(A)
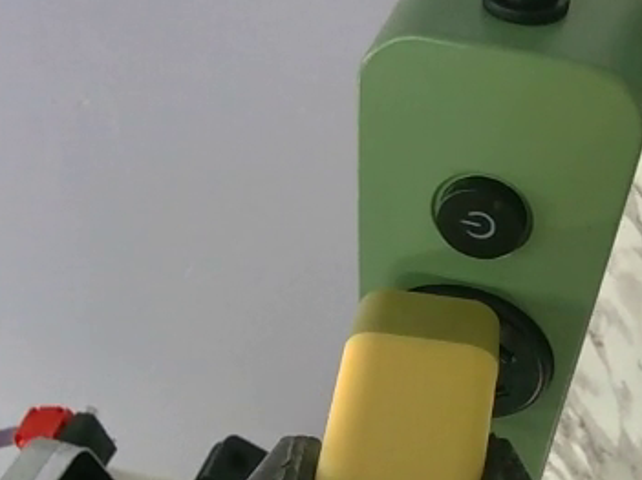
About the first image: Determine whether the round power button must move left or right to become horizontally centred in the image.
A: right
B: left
B
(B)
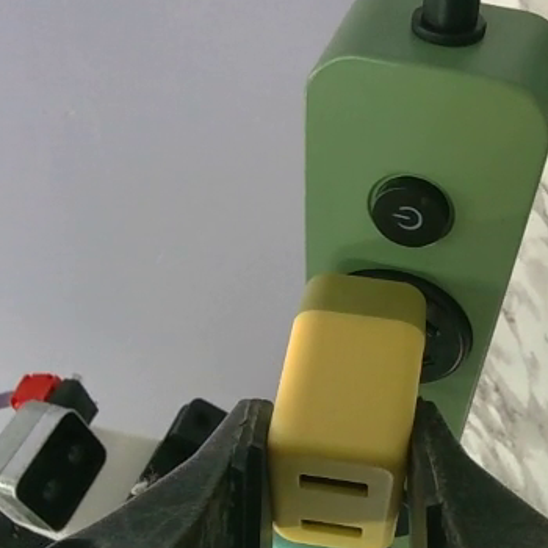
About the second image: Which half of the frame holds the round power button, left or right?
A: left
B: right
B
